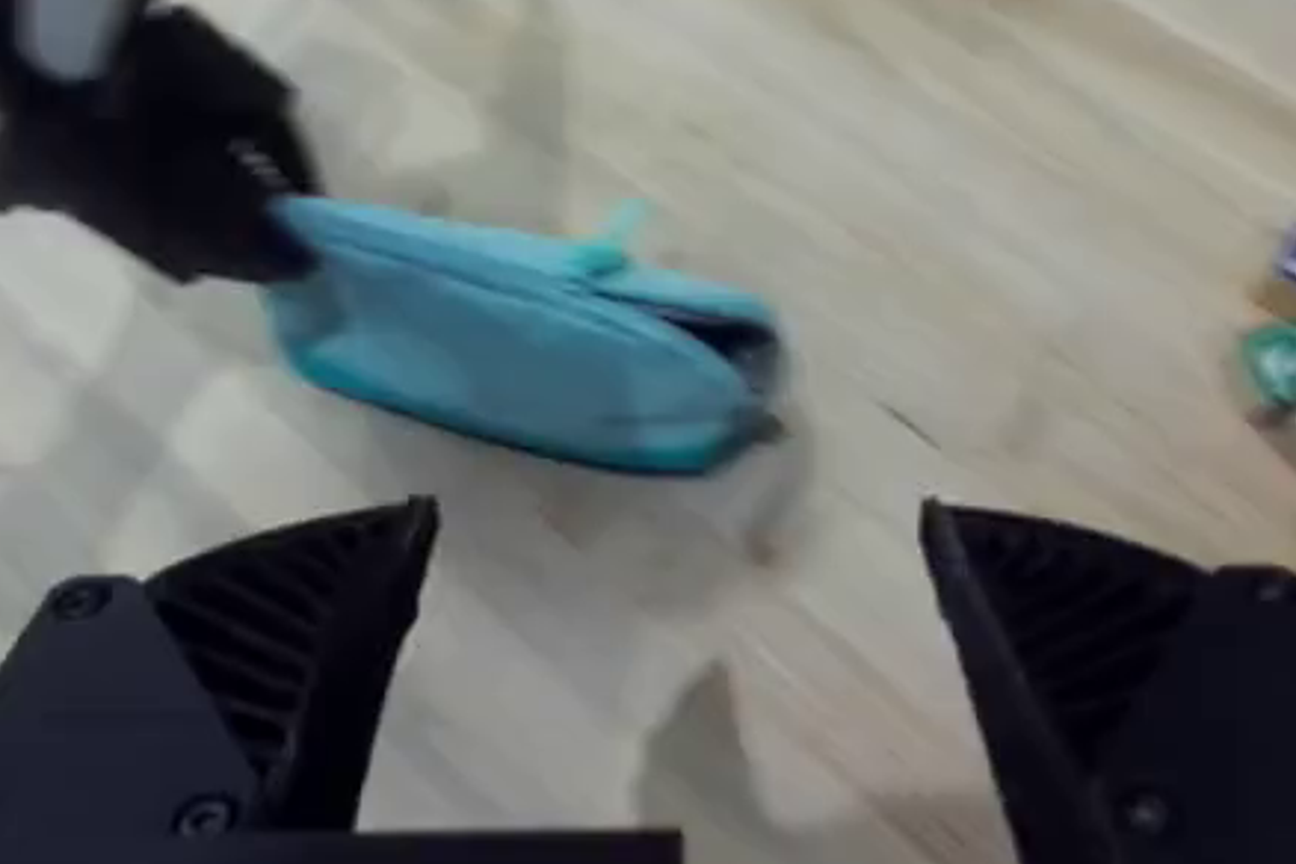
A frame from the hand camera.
The actual length of the bag is close to 9.1 inches.
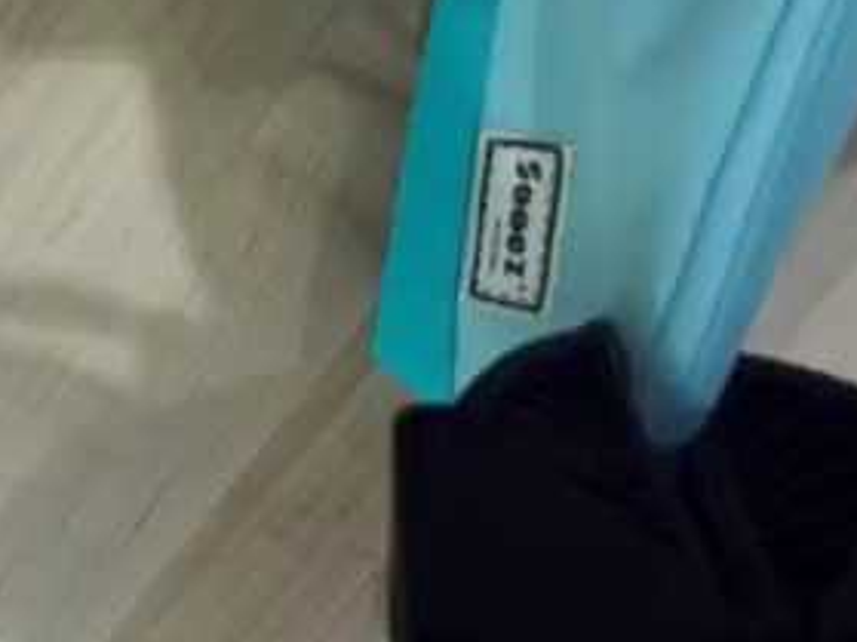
The actual length of the small white label is close to 1.2 inches.
